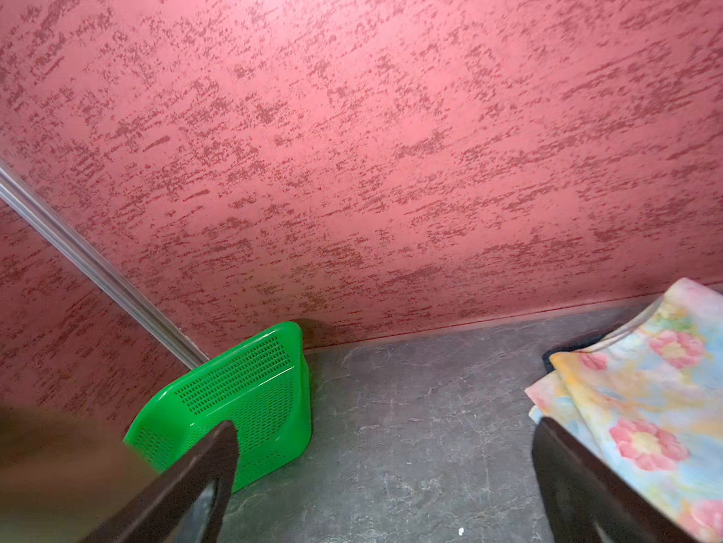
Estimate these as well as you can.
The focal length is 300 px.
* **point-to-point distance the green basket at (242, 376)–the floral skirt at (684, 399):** 70cm.
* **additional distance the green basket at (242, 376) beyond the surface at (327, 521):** 26cm.
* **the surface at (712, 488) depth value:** 23cm.
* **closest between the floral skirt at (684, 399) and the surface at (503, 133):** The floral skirt at (684, 399).
